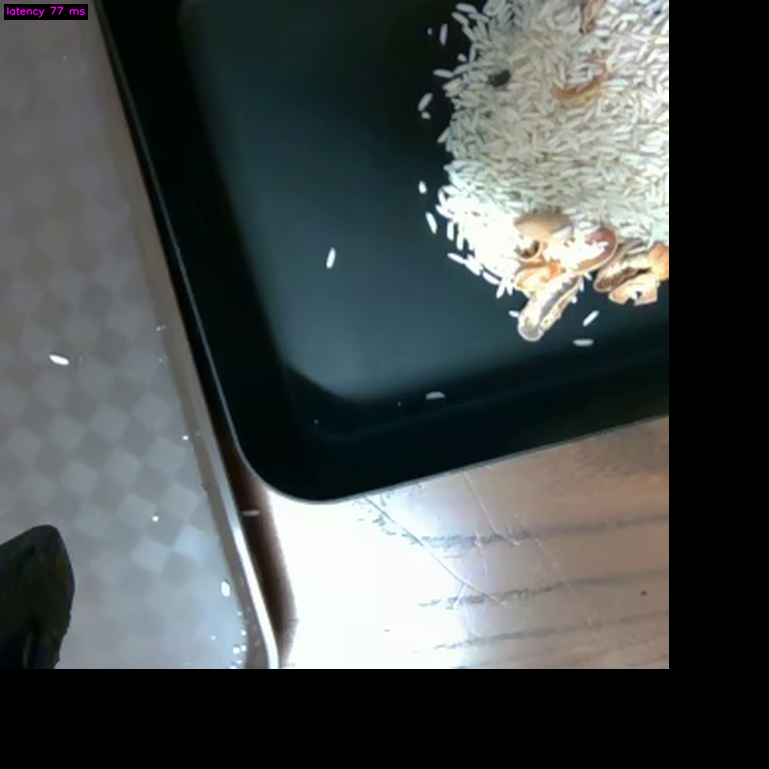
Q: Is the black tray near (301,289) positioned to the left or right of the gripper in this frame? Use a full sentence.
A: Aligning the TCP with the black tray near (301,289) requires a shift to the left.
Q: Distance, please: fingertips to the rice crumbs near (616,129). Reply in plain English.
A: Straight-line range from the fingertips to the rice crumbs near (616,129): 17.6 centimetres.
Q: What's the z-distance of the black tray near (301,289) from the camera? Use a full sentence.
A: Measured from the camera, the black tray near (301,289) is 22.9 centimetres away.
